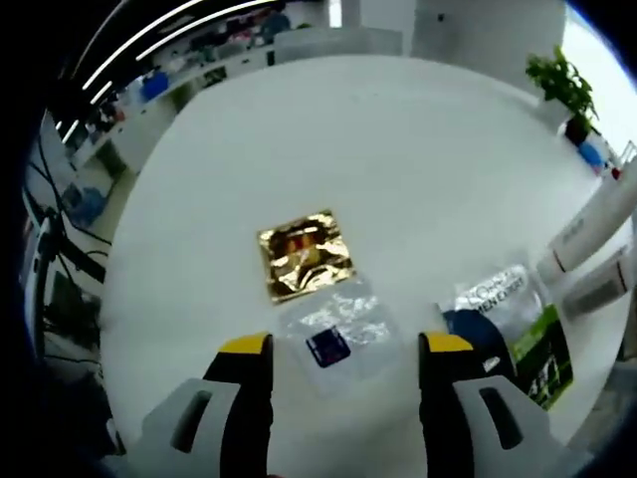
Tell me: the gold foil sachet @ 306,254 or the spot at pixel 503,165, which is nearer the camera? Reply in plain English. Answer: the gold foil sachet @ 306,254
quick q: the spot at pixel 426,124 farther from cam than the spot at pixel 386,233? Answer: yes
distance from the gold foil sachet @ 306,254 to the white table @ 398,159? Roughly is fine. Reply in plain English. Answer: Close to 14 cm.
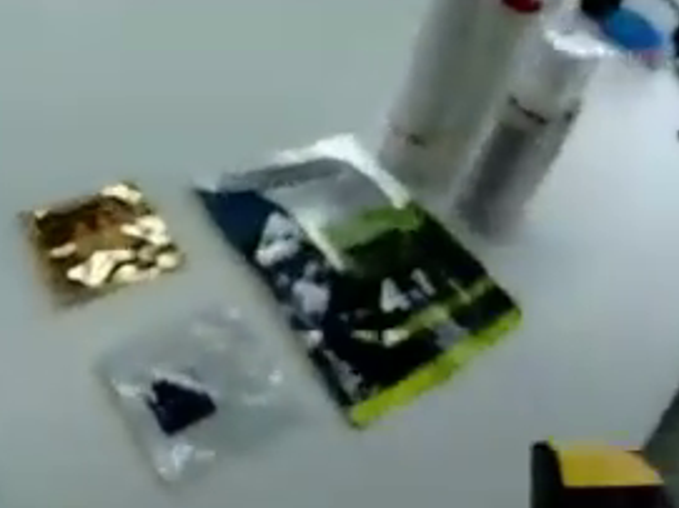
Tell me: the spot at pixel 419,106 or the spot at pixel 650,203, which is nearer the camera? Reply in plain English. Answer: the spot at pixel 419,106
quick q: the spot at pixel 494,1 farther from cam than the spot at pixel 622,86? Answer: no
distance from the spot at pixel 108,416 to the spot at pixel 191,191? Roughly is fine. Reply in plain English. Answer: Close to 13 cm.
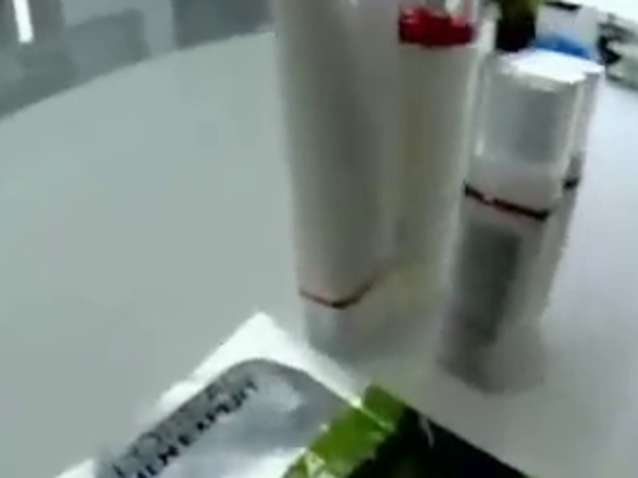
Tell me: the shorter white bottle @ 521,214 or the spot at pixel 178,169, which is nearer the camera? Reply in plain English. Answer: the shorter white bottle @ 521,214
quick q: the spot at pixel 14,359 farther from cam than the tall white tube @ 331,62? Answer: yes
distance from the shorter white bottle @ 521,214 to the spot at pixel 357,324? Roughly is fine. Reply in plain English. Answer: Close to 8 cm.
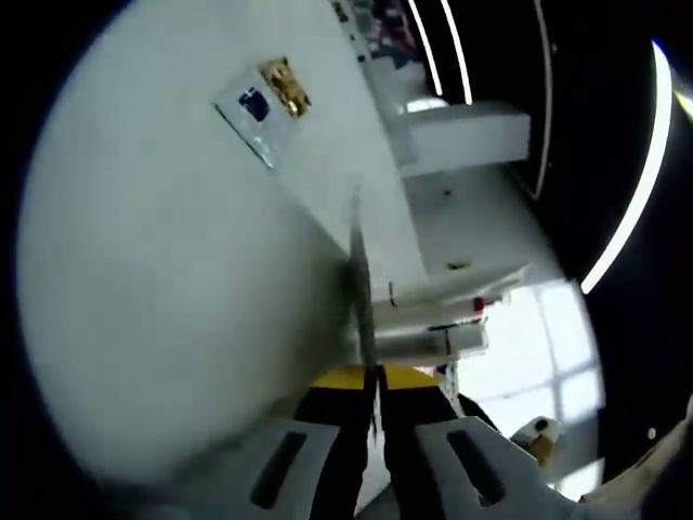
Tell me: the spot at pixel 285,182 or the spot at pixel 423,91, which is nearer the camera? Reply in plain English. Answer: the spot at pixel 285,182
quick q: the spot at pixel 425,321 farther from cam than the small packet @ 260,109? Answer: yes
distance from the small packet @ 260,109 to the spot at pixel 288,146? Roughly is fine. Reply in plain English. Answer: Close to 4 cm.
